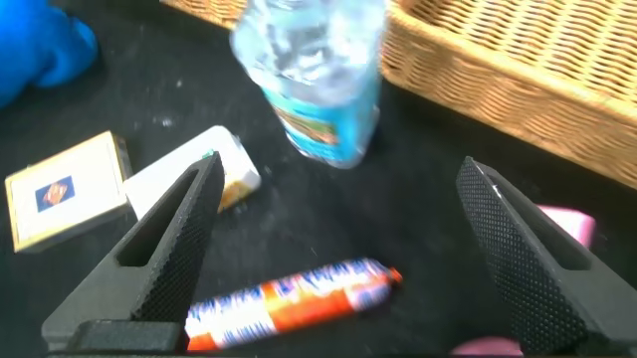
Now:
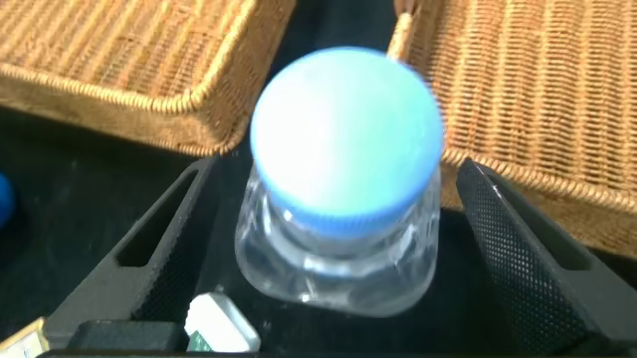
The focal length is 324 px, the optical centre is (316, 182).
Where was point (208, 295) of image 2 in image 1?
[225, 127]
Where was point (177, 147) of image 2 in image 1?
[222, 22]
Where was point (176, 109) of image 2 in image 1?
out of view
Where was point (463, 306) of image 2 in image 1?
[432, 184]
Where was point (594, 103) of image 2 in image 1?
[626, 24]
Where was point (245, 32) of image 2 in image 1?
out of view
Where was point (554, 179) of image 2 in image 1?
[525, 62]
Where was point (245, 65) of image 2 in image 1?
out of view
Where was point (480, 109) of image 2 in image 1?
[500, 19]
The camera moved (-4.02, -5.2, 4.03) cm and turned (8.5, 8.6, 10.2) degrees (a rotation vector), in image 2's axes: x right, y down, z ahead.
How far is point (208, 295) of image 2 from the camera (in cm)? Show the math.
In image 1: (225, 127)
Lens distortion: small
Without the rotation = (225, 127) rotated by (-8.5, -8.6, -10.2) degrees = (167, 196)
Shift in y = 196 - 295 = -99 px
Pixels from centre = 196 - 182 = 14 px
Depth = (focal length * move down - pixels from centre * move ahead) / shift = (324 * (-5.2) - 14 * 4.03) / (-99) = (-1684.8 - 56.42) / (-99) = -1741.22 / (-99) = 17.6 cm
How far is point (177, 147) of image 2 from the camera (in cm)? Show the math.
In image 1: (222, 22)
Lens distortion: small
Without the rotation = (222, 22) rotated by (-8.5, -8.6, -10.2) degrees = (150, 93)
Shift in y = 93 - 147 = -54 px
Pixels from centre = 93 - 182 = -89 px
Depth = (focal length * move down - pixels from centre * move ahead) / shift = (324 * (-5.2) - (-89) * 4.03) / (-54) = (-1684.8 - (-358.67)) / (-54) = -1326.13 / (-54) = 24.6 cm
